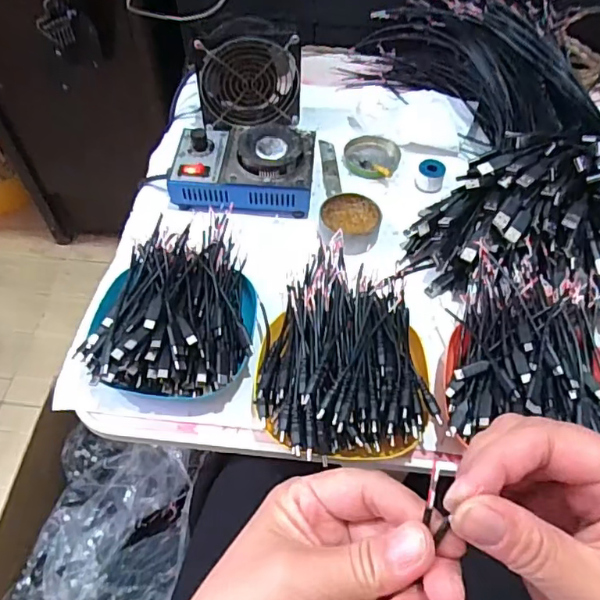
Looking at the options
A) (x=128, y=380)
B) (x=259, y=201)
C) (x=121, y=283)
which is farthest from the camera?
(x=259, y=201)

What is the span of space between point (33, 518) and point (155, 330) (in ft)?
1.523

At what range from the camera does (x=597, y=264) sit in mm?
463

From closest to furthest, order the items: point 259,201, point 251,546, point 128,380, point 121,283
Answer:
point 251,546 < point 128,380 < point 121,283 < point 259,201

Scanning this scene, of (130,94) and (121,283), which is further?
(130,94)

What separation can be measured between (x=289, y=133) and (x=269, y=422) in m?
0.312

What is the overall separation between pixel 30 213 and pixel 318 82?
2.853 ft

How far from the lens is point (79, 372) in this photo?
470 millimetres

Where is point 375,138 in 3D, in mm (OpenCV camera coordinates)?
(91, -195, 654)

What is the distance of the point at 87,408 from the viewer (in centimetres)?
45.4

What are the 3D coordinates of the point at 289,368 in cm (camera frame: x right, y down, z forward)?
(-0.8, 5.3, 42.0)

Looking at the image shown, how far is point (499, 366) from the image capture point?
0.409 metres

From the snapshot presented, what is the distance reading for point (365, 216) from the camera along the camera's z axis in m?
0.566

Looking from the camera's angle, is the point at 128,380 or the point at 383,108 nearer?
the point at 128,380

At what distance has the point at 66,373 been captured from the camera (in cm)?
47.0

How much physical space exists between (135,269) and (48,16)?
500 mm

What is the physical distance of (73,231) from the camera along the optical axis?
1.247 metres

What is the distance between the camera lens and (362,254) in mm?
553

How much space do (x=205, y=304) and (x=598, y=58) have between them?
2.021 feet

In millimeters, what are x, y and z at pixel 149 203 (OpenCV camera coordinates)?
(-167, -107, 599)

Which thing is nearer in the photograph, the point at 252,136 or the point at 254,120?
the point at 252,136

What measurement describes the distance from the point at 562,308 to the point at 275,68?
0.420 metres

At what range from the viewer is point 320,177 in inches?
24.55
